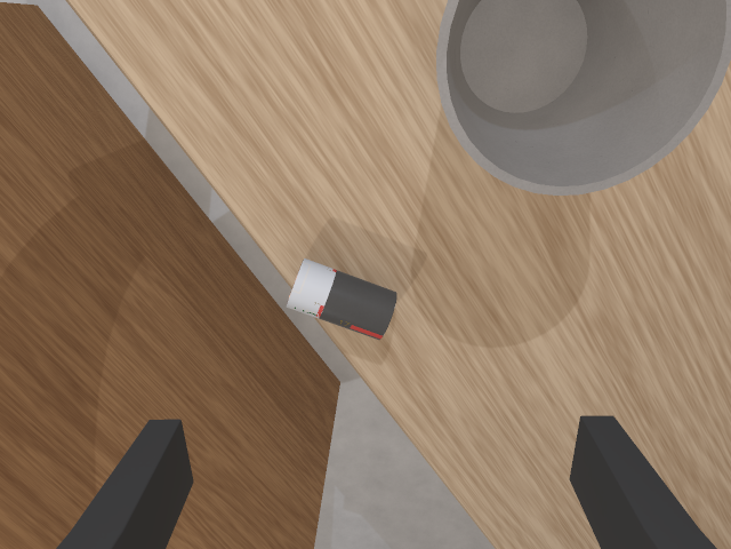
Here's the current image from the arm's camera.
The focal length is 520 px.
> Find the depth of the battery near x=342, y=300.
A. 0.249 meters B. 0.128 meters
A.
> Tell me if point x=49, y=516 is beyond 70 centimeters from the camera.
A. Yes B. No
B.
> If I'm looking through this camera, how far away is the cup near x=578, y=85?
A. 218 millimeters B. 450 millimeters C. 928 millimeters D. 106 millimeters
A.
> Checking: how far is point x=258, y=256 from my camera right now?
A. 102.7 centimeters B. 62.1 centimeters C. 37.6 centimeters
A.
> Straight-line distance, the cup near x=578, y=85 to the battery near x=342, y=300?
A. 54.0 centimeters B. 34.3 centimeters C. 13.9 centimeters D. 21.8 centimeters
C.
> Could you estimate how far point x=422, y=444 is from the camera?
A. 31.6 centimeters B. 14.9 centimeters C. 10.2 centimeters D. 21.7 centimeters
A.
